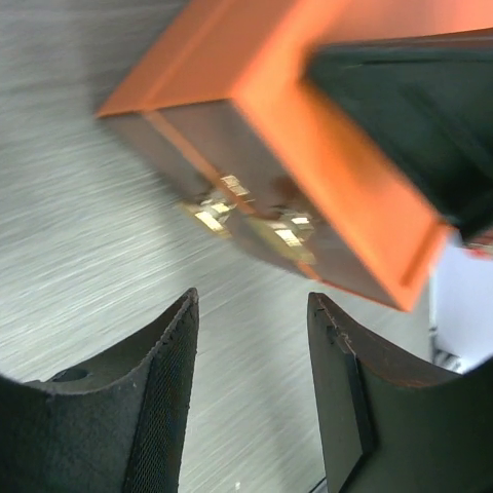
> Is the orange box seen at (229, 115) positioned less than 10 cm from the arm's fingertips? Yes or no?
yes
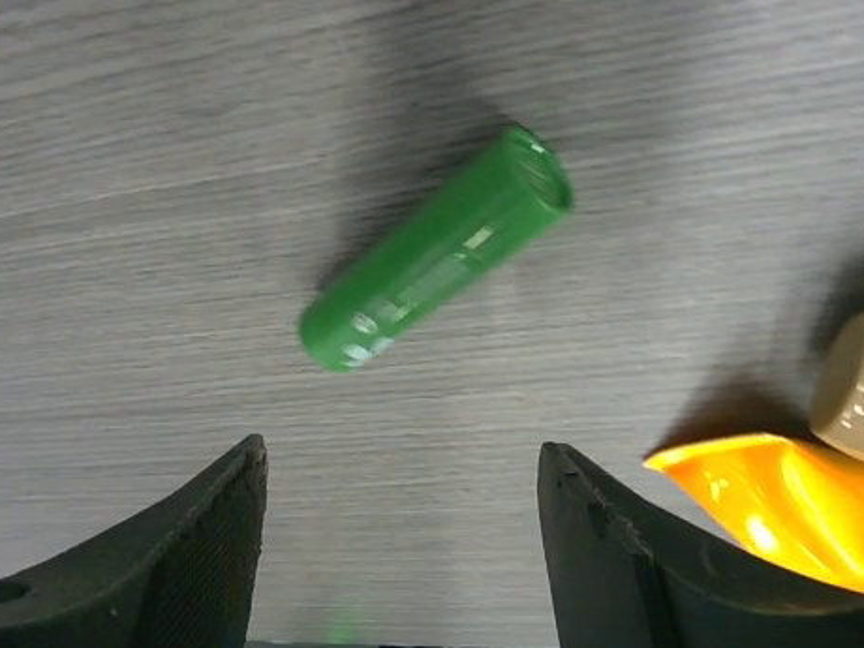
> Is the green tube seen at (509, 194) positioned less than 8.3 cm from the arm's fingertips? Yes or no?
yes
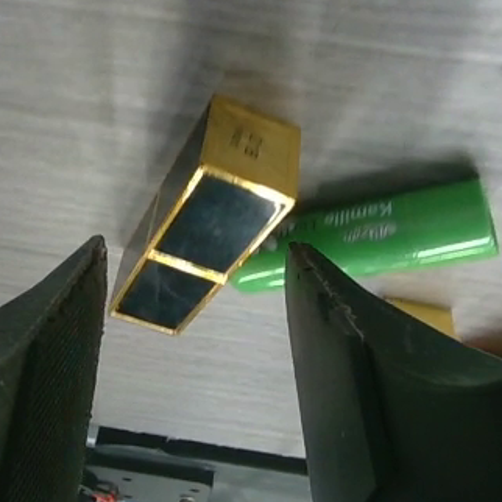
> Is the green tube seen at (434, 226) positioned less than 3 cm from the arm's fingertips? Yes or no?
no
